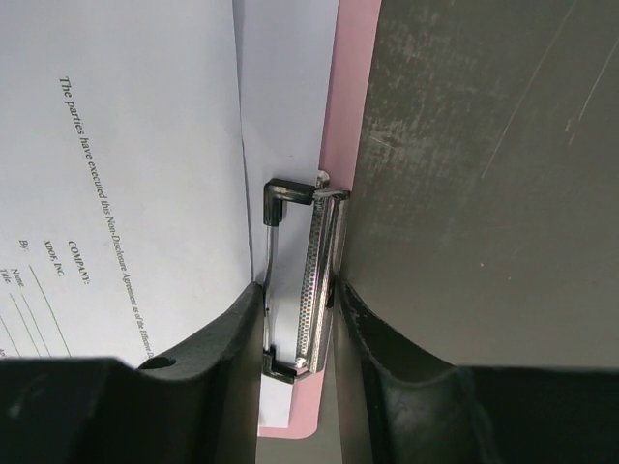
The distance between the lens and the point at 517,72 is one hundred eight millimetres.
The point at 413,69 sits one hundred seven millimetres from the camera.
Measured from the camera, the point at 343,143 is one hundred nineteen millimetres away.
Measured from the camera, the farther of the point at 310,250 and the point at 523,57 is the point at 310,250.
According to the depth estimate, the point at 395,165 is one hundred twenty-three millimetres from the camera.
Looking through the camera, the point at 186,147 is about one hundred nineteen millimetres away.
